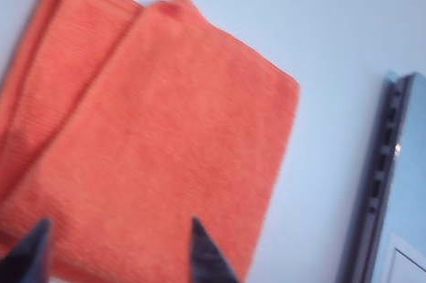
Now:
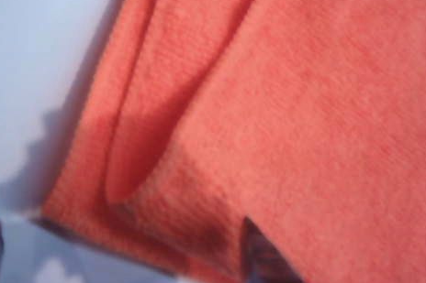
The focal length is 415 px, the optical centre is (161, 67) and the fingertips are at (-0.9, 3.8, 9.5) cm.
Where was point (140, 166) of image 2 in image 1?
[6, 191]
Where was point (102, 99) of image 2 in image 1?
out of view
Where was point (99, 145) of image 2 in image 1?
out of view
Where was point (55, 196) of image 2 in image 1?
out of view
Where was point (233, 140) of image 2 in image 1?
[73, 175]
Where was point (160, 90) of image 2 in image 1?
[23, 145]
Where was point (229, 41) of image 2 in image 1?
[72, 113]
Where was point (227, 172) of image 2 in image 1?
[66, 194]
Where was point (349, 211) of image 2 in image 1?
[159, 221]
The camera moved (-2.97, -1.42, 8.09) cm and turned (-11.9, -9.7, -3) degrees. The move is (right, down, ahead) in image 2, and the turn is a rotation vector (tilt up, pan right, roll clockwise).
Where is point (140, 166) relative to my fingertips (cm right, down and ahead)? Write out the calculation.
In image 1: (6, 191)
Lens distortion: small
With the camera's turn undone = (6, 191) rotated by (11.9, 9.7, 3) degrees = (83, 92)
Disparity in y = 92 - 166 = -74 px
Pixels from centre = 92 - 67 = 25 px
Depth = (focal length * move down - pixels from centre * move ahead) / disparity = (415 * (-1.42) - 25 * 8.09) / (-74) = (-589.3 - 202.25) / (-74) = -791.55 / (-74) = 10.7 cm
Right of the camera = (x - centre x) * depth / focal length = (140 - 161) * 10.7 / 415 = -0.5 cm
Down from the camera = (y - centre y) * depth / focal length = (166 - 67) * 10.7 / 415 = 2.6 cm
Offset = (right, down, depth) - fingertips = (-0.5, 2.6, 10.7) - (-0.9, 3.8, 9.5) = (0.4, -1.2, 1.2) cm
Between the fingers? no
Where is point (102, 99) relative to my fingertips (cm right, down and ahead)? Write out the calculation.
In image 1: out of view, so can't triangulate
Depth: about 11.9 cm
Right of the camera = (x - centre x) * depth / focal length = (102 - 161) * 11.9 / 415 = -1.7 cm
Down from the camera = (y - centre y) * depth / focal length = (99 - 67) * 11.9 / 415 = 0.9 cm
Offset = (right, down, depth) - fingertips = (-1.7, 0.9, 11.9) - (-0.9, 3.8, 9.5) = (-0.8, -2.9, 2.4) cm
Between the fingers? no
